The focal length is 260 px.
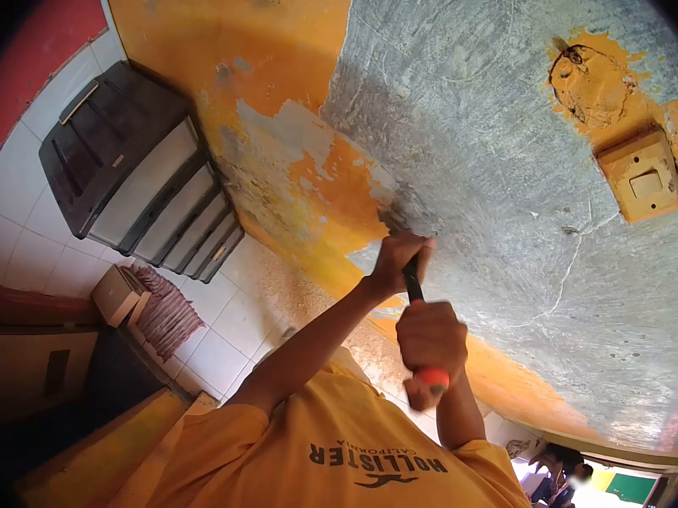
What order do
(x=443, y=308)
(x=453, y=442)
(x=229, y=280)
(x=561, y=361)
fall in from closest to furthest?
1. (x=443, y=308)
2. (x=453, y=442)
3. (x=561, y=361)
4. (x=229, y=280)

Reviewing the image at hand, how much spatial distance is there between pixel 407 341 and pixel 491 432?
8.282 feet

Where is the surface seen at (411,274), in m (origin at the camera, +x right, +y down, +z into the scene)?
(0.095, 0.027, 0.334)

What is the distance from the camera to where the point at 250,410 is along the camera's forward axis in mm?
264

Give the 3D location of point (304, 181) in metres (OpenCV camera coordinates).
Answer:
(-0.075, -0.158, 0.553)

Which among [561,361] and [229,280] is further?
[229,280]

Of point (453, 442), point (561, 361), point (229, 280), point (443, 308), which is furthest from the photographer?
point (229, 280)

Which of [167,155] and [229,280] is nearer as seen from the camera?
[167,155]

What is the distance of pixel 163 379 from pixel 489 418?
2.450 m

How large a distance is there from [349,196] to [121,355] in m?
1.484

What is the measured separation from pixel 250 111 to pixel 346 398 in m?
0.549

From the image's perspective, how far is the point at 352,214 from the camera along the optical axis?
54.8cm

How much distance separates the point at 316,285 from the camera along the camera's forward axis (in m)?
1.514

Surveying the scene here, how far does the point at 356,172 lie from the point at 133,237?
0.615 m

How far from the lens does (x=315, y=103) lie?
12.66 inches

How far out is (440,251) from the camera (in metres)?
0.444

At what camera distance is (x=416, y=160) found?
0.304 meters

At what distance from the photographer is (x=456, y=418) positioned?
29.1cm

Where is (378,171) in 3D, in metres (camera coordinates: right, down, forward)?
(0.058, -0.124, 0.372)

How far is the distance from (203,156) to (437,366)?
2.464 feet

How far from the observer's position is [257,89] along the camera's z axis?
355 millimetres

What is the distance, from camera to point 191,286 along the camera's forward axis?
1369 mm

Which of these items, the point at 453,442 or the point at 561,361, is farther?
the point at 561,361
